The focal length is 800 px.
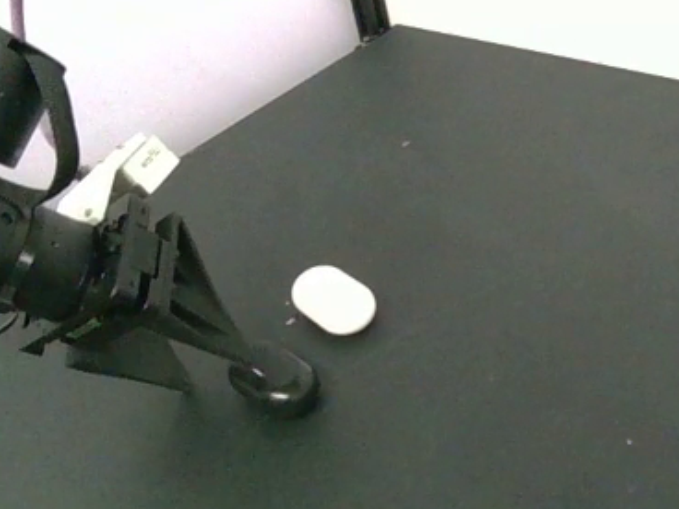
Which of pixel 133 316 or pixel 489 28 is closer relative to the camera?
pixel 133 316

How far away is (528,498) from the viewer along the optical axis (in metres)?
0.393

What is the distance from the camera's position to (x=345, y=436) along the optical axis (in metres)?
0.459

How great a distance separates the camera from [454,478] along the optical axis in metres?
0.415

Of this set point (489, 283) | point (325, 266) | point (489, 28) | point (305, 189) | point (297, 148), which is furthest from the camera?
point (489, 28)

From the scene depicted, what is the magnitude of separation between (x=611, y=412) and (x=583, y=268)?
12.5 centimetres

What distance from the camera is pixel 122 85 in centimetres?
78.5

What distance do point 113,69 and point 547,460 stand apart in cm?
55.8

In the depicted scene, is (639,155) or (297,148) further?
(297,148)

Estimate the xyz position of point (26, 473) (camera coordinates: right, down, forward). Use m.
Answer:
(-0.187, 0.133, 0.504)

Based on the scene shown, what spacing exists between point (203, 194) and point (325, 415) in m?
0.304

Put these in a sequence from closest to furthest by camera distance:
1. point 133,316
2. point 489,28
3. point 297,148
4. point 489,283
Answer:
point 133,316 < point 489,283 < point 297,148 < point 489,28

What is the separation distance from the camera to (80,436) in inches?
20.36

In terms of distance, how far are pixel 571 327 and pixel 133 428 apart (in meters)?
0.278

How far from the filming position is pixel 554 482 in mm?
397

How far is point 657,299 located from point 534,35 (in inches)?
15.76

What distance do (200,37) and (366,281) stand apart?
38.3cm

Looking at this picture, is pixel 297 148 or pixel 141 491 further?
pixel 297 148

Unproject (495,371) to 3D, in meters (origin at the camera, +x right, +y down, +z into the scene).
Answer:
(0.094, 0.070, 0.468)

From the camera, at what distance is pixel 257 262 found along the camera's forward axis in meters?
0.617

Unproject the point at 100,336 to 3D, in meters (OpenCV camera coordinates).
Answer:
(-0.126, 0.045, 0.448)

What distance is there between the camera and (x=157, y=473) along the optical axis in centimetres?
47.5

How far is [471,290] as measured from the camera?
530 mm
